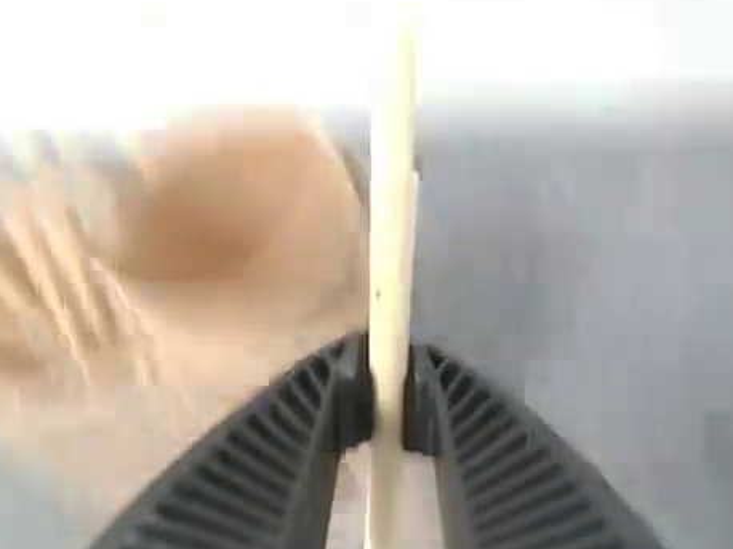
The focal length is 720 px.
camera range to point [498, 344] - 37.3 cm.
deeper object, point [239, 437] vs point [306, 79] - Point [306, 79].
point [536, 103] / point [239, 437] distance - 41.2 cm.
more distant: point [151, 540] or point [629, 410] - Point [629, 410].
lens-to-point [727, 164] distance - 40.9 cm.
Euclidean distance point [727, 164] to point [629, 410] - 17.3 cm.
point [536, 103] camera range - 47.0 cm.
